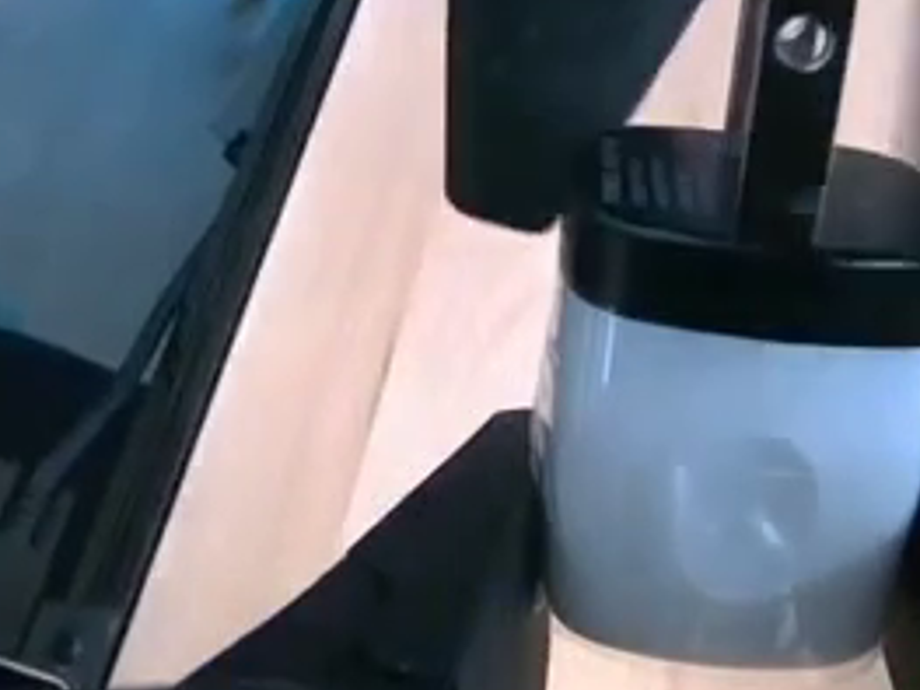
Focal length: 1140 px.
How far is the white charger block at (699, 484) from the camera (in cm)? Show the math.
Actual span ≈ 2.8 cm
Edges: (536, 464), (911, 512)
Apparent span = √((911 − 536)² + (512 − 464)²) = 378 px
Depth = focal length × actual span ÷ apparent span = 1140 × 2.8 ÷ 378 = 8.4 cm
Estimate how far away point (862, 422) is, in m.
0.078
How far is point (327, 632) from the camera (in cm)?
6.4
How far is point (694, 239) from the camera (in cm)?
7.5
